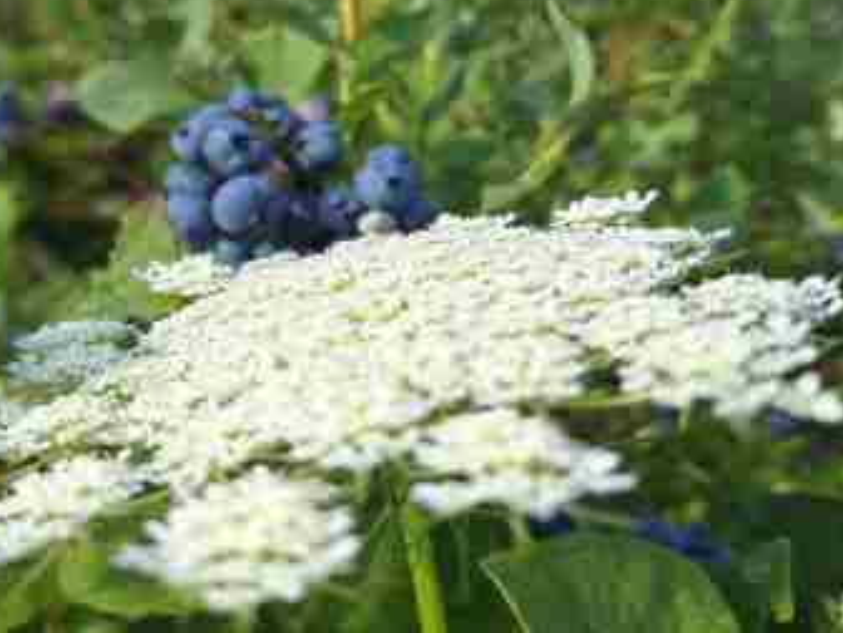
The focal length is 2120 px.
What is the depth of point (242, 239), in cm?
32.1
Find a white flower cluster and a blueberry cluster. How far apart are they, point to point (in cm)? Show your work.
White flower cluster: pixel (397, 383), depth: about 21.4 cm
Blueberry cluster: pixel (282, 182), depth: about 32.9 cm
Difference across the image: about 3.0 cm
Depth difference = 32.9 - 21.4 = 11.5 cm
Straight-line distance = sqrt(difference across the image^2 + depth difference^2) = sqrt(3.0^2 + 11.5^2) = 11.9 cm
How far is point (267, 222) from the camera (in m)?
0.322
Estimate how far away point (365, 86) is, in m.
0.347
